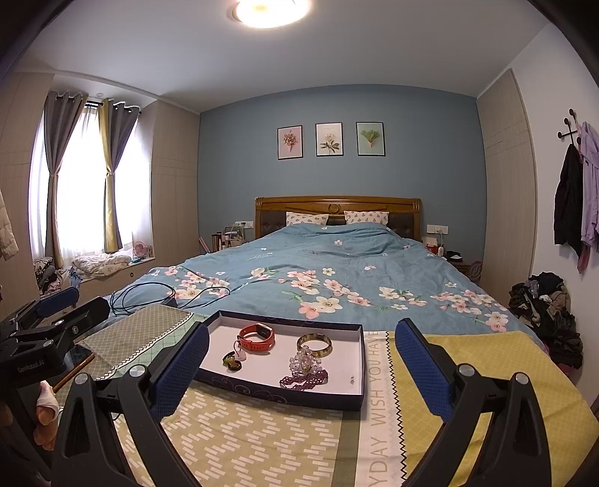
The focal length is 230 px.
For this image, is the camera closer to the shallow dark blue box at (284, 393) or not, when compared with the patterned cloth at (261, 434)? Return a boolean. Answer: False
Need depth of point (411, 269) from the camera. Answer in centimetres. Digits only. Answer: 117
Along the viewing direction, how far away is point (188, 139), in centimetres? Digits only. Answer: 249
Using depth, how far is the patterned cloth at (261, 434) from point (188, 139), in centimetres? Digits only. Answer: 325
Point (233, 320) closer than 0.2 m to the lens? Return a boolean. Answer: False
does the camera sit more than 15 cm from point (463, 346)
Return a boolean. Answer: True
